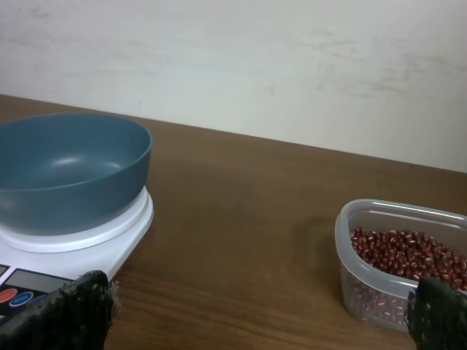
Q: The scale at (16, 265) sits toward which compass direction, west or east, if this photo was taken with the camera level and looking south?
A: east
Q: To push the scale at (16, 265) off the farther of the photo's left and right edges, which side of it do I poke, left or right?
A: left
